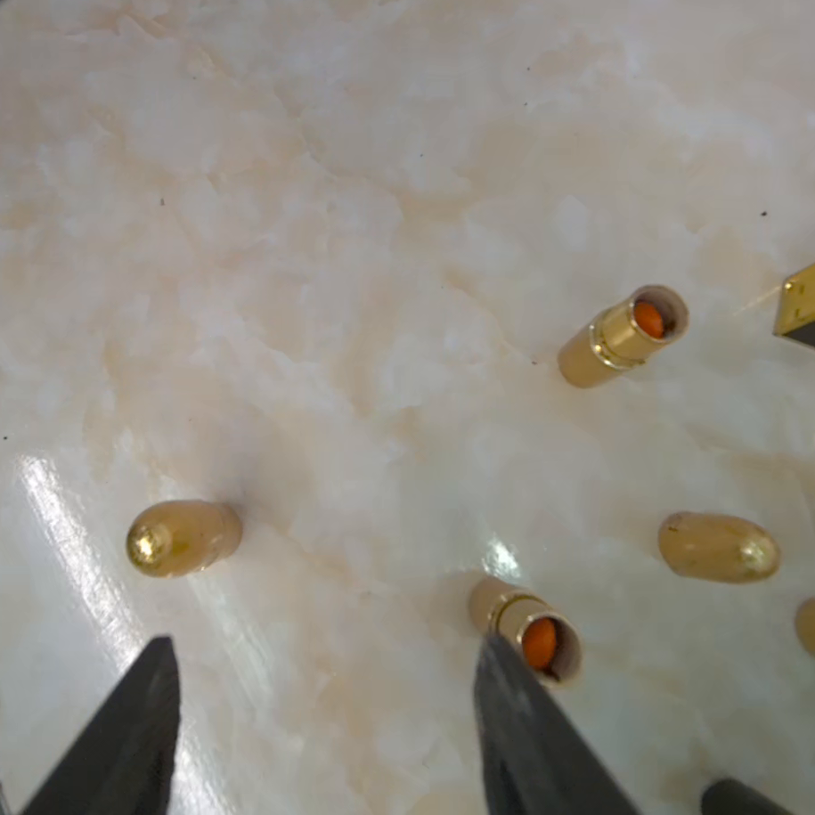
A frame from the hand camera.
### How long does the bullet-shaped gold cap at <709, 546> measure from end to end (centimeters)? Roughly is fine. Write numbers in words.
four centimetres

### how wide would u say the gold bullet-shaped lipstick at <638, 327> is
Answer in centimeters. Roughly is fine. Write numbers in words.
two centimetres

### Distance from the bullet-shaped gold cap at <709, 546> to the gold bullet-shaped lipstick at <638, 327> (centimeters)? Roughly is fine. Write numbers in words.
seven centimetres

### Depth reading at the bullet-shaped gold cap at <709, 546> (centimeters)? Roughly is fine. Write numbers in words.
eighteen centimetres

